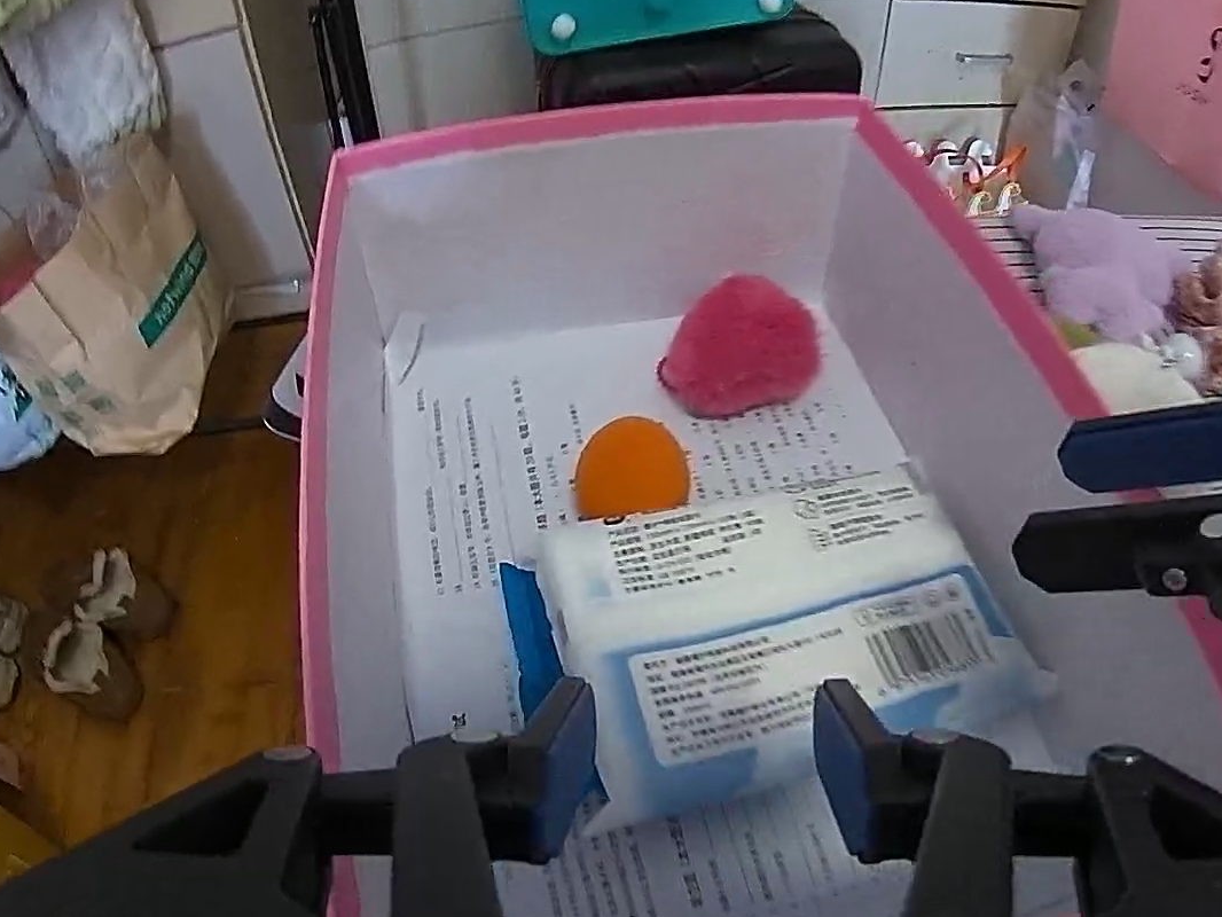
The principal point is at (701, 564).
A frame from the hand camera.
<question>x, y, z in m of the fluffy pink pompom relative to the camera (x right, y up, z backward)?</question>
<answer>(0.019, 0.060, -0.330)</answer>
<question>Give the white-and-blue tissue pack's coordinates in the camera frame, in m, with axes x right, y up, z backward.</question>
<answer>(0.026, -0.036, -0.254)</answer>
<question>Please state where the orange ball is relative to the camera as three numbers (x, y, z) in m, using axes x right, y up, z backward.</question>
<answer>(-0.021, 0.005, -0.281)</answer>
